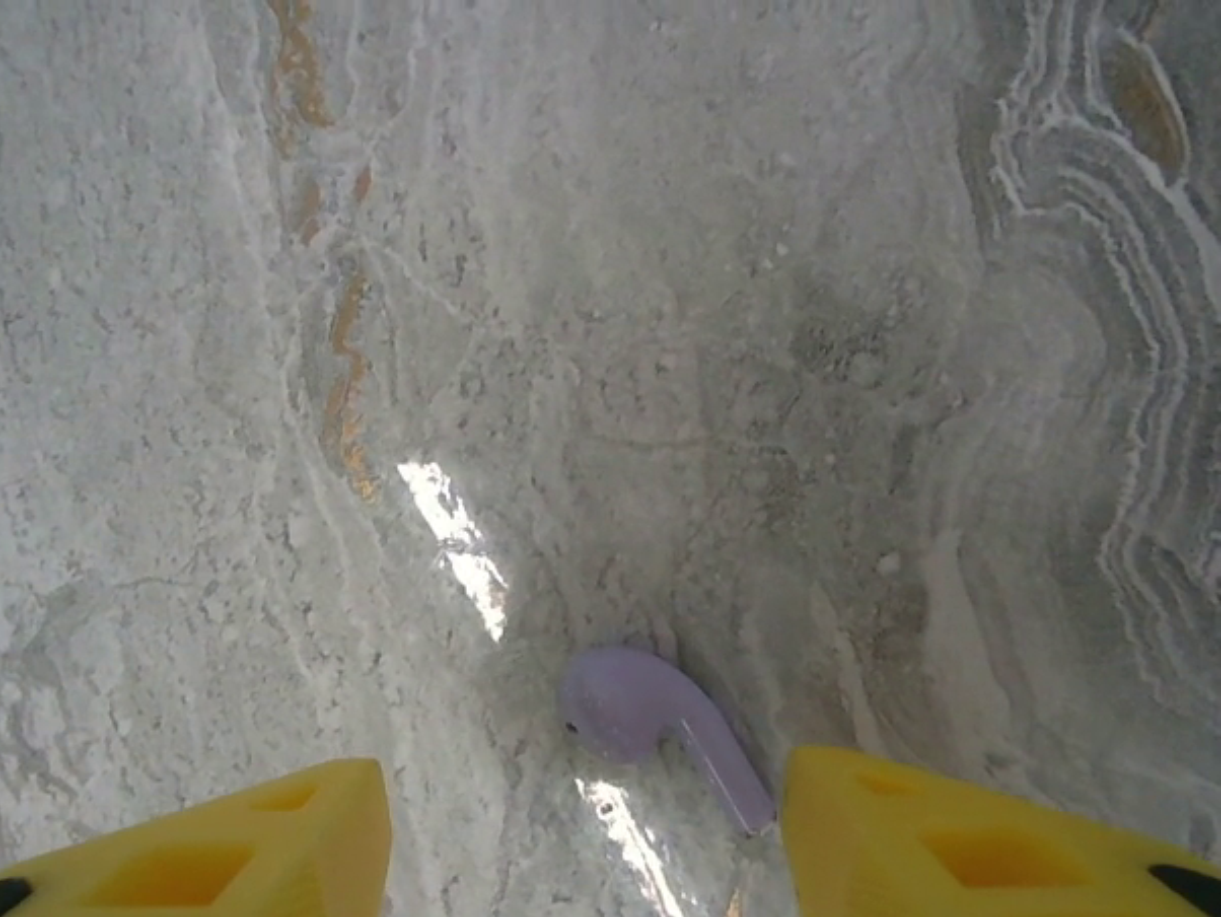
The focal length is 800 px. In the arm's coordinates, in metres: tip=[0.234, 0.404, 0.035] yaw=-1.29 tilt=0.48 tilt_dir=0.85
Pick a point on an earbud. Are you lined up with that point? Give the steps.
Earbud: pixel (623, 698)
Where the gripper would land: (609, 747)
Offset right in the picture ≈ 0.003 m
Offset up in the picture ≈ 0.008 m
Picture right, in the arm's axes = (cos(yaw), sin(yaw)) = (cos(-1.29), sin(-1.29)) = (0.277, -0.961)
Picture up, in the arm's axes = (-sin(yaw), cos(yaw)) = (0.961, 0.277)
Move = offset right × picture right + offset up × picture up = 0.003 × (0.277, -0.961) + 0.008 × (0.961, 0.277) = (0.009, -0.001) m
New position = tip + move = (0.234, 0.404) + (0.009, -0.001) = (0.243, 0.403) m
Distance to move = √(0.009² + (-0.001)²) = 0.009 m
Lined up (within 0.02 m)? 0.009 < 0.02, so yes
